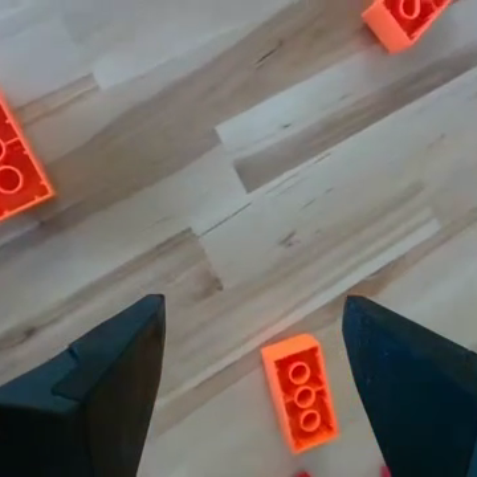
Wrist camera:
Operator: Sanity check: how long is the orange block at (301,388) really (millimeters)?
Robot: Roughly 69 mm.
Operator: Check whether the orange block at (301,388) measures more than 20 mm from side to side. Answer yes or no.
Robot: Yes.
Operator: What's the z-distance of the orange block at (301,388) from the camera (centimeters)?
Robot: Looks like 25.9 cm.
